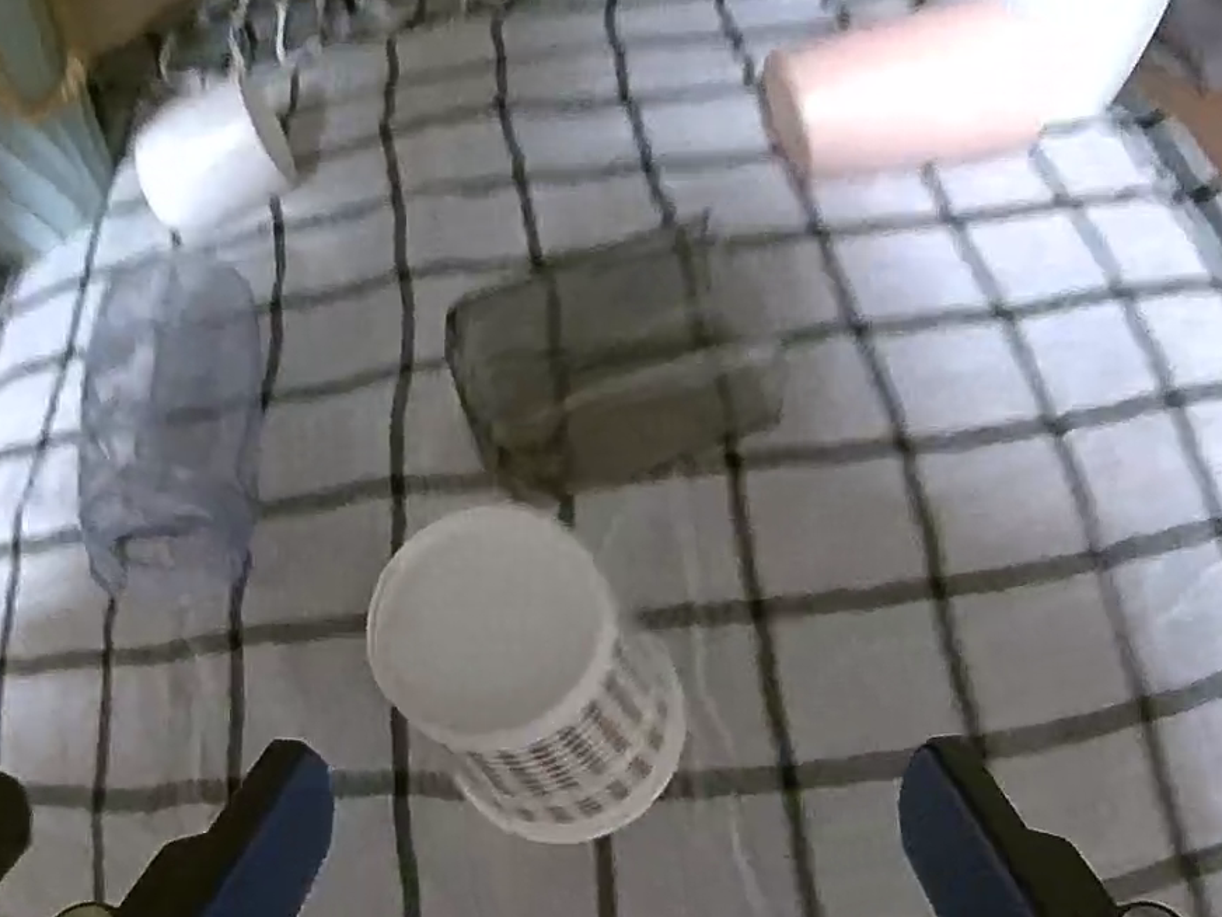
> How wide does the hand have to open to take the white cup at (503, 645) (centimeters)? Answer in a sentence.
The physical width of the white cup at (503, 645) comes out to 4.6 centimeters.
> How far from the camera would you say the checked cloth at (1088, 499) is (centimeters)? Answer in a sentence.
Seen from the camera, the checked cloth at (1088, 499) lies at a depth of 26.9 centimeters.
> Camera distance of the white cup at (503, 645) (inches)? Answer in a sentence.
The distance from the camera to the white cup at (503, 645) is 6.9 inches.
